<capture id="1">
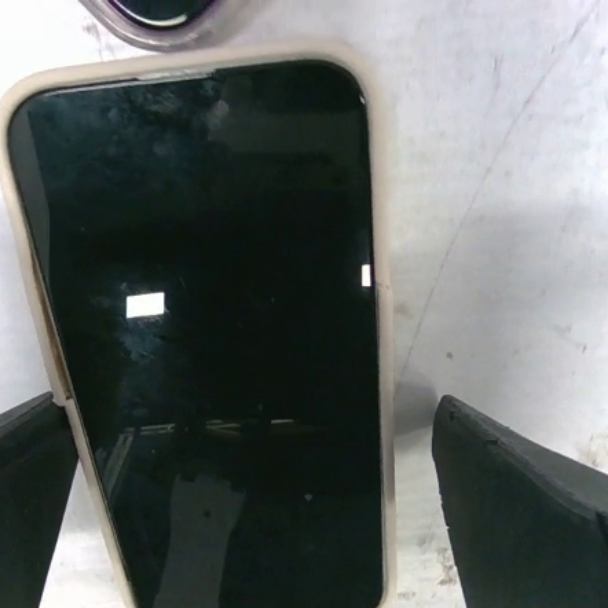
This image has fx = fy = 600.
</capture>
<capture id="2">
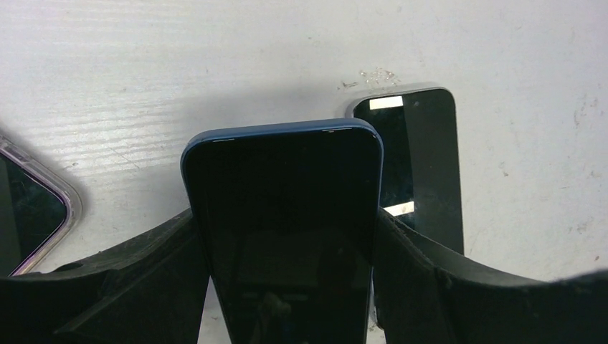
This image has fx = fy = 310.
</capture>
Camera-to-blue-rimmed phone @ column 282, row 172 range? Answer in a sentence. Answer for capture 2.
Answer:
The depth is 107 mm.
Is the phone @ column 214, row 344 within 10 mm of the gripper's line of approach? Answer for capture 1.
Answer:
No.
